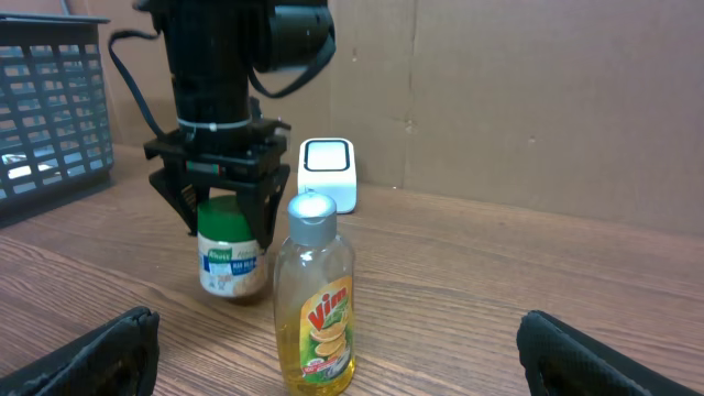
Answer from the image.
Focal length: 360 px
(1) Of the two upright gridlines in a rule-of-thirds overlay, which one, right or left, is more distant from the green-lidded jar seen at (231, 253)?
Solution: Right
(2) In a list sorted by decreasing x-coordinate, would an object exactly at the image centre come before or after the green-lidded jar?
Solution: Before
